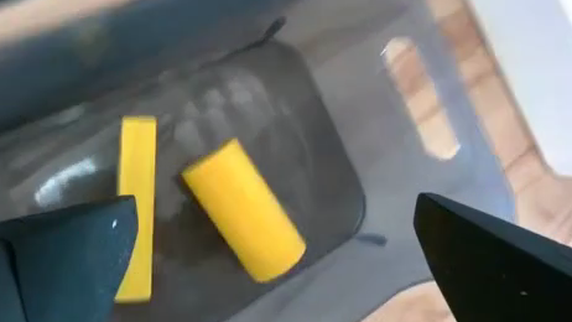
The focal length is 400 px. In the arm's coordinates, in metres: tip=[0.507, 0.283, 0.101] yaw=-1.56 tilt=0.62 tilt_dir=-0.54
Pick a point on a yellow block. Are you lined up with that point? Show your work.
Yellow block: at (228, 185)
Spot straight below the gripper: (210, 213)
Offset right in the image ≈ 0.005 m
Offset up in the image ≈ 0.012 m
Image right, in the arm's axes = (cos(yaw), sin(yaw)) = (cos(-1.56), sin(-1.56)) = (0.011, -1.000)
Image up, in the arm's axes = (-sin(yaw), cos(yaw)) = (1.000, 0.011)
Move = offset right × image right + offset up × image up = 0.005 × (0.011, -1.000) + 0.012 × (1.000, 0.011) = (0.012, -0.005) m
Goal = tip + move = (0.507, 0.283) + (0.012, -0.005) = (0.519, 0.278) m
Distance to move = √(0.012² + (-0.005)²) = 0.013 m
Lined up (within 0.02 m)? 0.013 < 0.02, so yes
